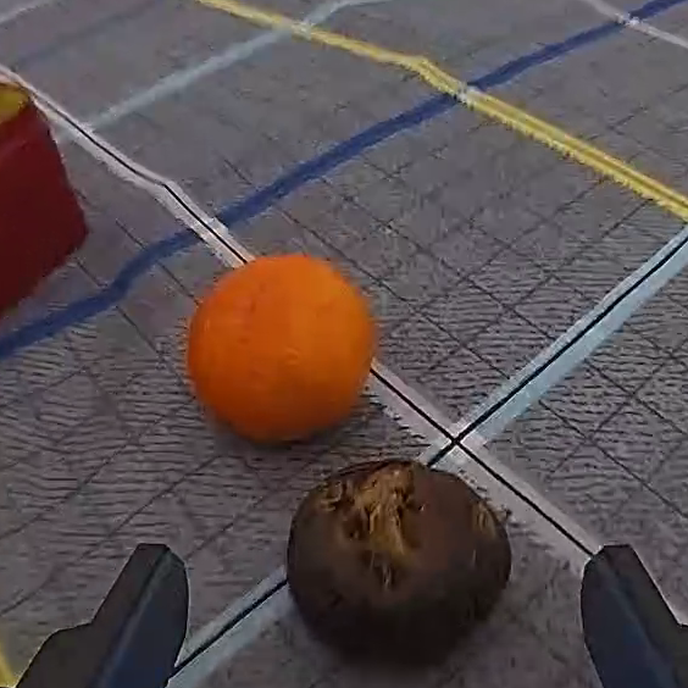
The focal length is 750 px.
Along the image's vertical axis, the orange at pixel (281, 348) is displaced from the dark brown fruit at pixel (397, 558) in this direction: up.
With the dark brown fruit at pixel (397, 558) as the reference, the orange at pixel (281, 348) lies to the left in the picture.
